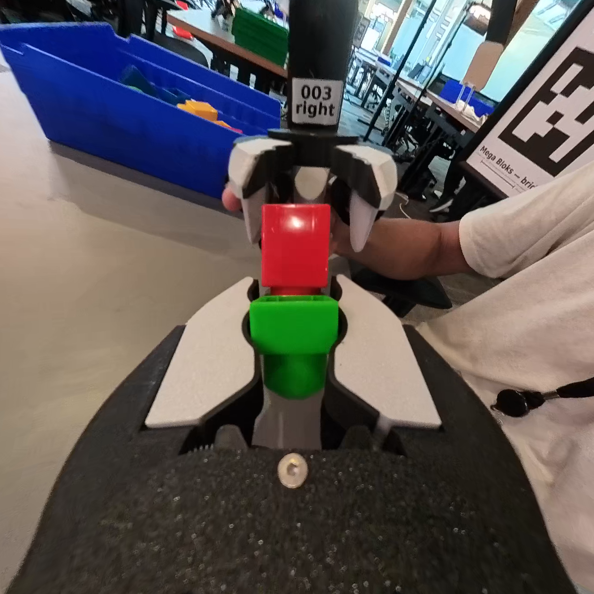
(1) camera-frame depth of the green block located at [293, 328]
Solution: 3.5 in
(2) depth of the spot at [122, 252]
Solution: 10.3 in
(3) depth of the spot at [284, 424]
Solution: 8.2 in
